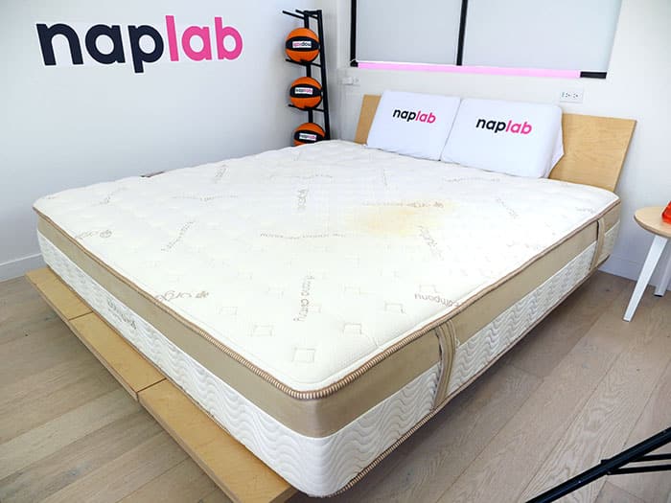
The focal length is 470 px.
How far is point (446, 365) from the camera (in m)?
1.280
